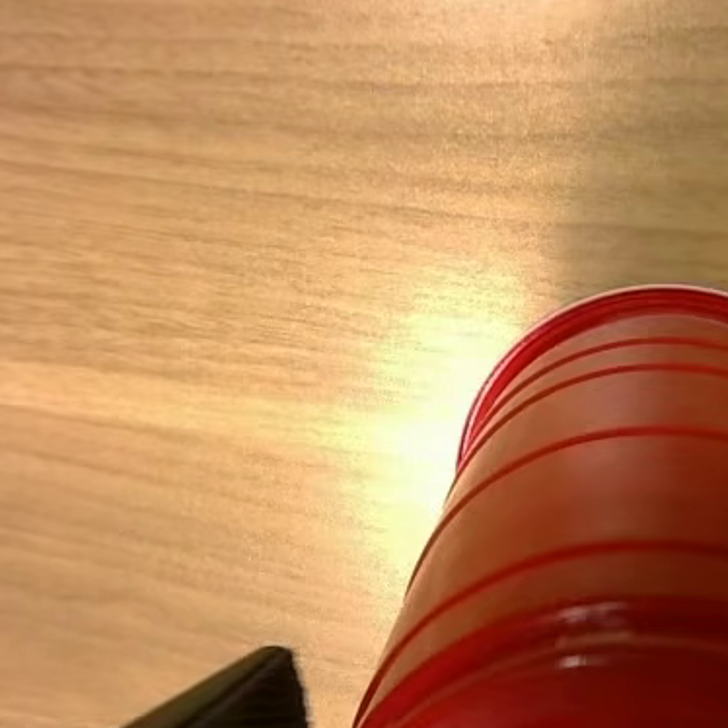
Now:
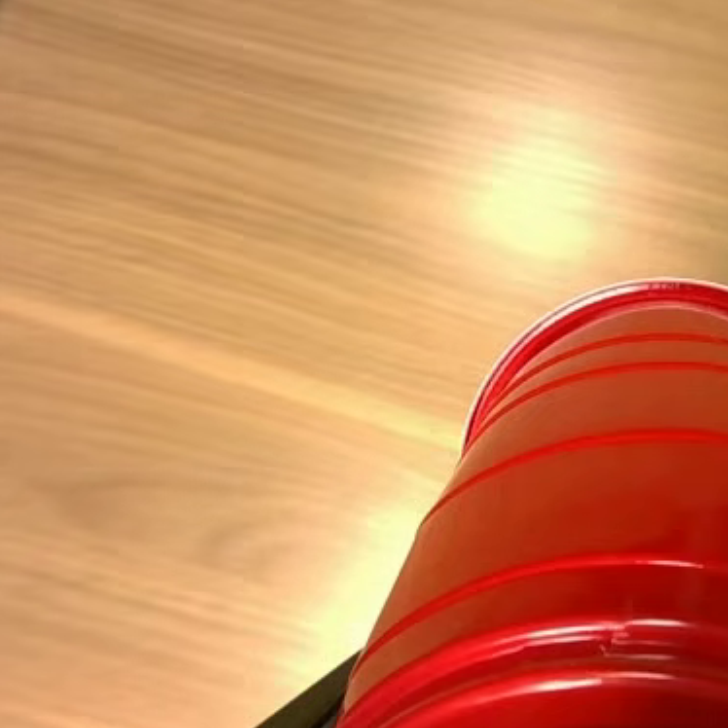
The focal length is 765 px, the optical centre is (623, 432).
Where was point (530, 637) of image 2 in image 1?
moved
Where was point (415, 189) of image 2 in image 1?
out of view
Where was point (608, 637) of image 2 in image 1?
moved
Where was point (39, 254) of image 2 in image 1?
out of view
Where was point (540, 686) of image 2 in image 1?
moved
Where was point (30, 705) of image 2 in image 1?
out of view
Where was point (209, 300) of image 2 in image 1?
out of view
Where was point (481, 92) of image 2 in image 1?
out of view
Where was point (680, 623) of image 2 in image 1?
moved
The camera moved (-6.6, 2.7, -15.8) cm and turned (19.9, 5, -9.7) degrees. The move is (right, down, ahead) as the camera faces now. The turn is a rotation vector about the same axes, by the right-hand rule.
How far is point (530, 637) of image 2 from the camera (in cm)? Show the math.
Same point in image 1: it moved, so can't triangulate
Estimated depth ≈ 6.7 cm
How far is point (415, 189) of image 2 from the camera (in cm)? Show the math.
Same point in image 1: out of view, so can't triangulate
Estimated depth ≈ 32.4 cm
